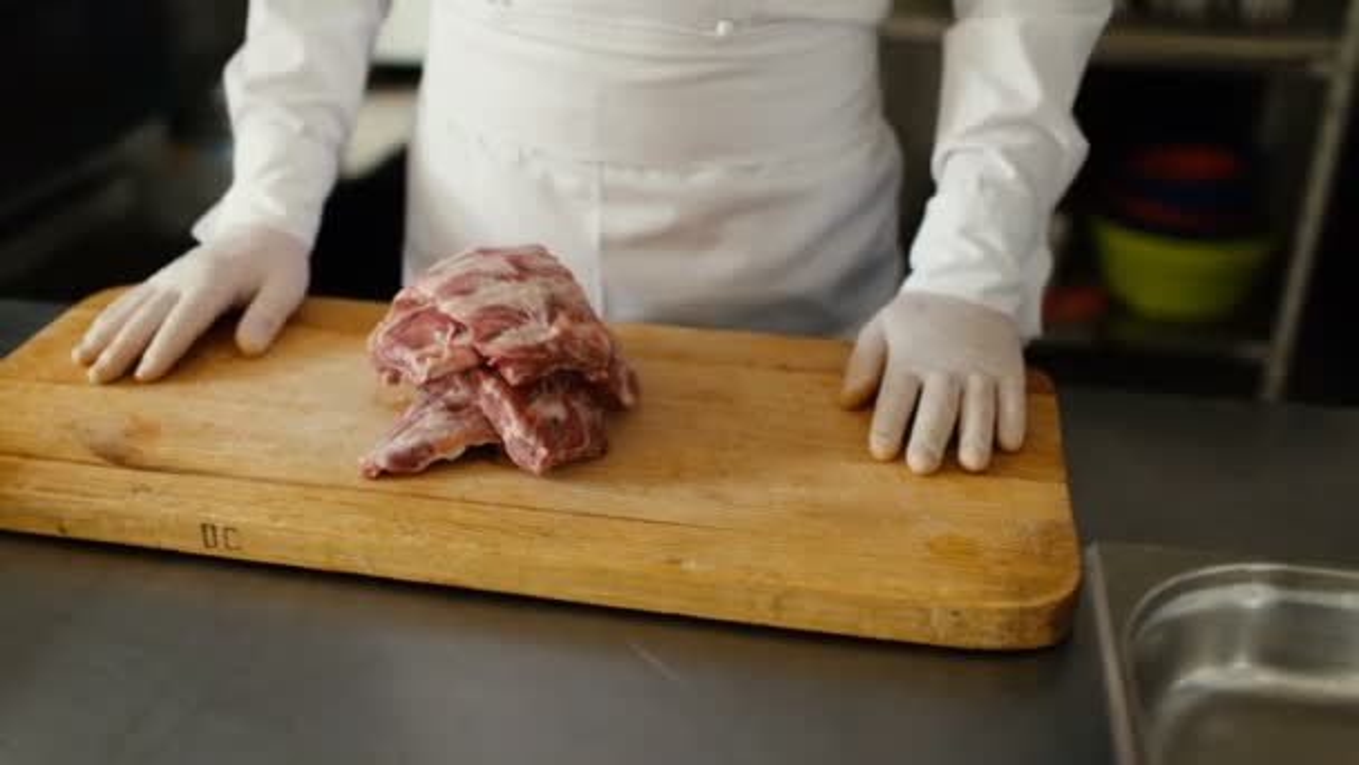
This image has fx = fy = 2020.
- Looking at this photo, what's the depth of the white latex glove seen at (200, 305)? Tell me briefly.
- Roughly 160 cm from the viewpoint.
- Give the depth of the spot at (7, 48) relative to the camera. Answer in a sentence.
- Its depth is about 210 cm.
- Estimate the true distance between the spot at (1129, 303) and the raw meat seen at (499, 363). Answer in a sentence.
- The distance is about 166 cm.
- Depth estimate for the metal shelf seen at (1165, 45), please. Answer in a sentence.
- It's 267 cm away.
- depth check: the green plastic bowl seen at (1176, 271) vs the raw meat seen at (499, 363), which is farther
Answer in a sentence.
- That's the green plastic bowl.
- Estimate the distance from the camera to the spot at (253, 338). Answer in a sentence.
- I'd say 160 cm.
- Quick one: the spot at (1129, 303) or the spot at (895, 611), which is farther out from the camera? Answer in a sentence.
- That's the spot at (1129, 303).
